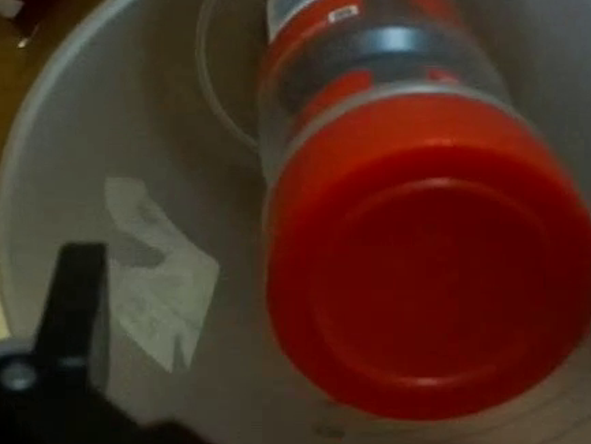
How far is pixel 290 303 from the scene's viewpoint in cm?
14.5

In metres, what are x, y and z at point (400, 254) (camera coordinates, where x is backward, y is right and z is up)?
(-0.142, 0.014, -0.004)

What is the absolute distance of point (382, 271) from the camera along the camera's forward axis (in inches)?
5.65

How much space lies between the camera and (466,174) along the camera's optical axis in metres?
0.137

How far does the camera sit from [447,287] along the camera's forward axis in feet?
0.477

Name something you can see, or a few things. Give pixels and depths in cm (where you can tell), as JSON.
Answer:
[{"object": "clear jug", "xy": [67, 187]}, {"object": "orange container", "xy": [434, 256], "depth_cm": 14.3}]

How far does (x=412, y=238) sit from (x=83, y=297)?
1.81 inches

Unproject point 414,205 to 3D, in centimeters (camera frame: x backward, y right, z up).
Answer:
(-13.9, 1.6, 0.2)

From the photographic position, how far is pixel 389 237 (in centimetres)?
14.1

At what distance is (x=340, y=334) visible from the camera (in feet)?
0.485

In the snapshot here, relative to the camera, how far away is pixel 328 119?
15.0cm

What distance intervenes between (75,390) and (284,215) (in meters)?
0.042

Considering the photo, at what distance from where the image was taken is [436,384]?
153mm
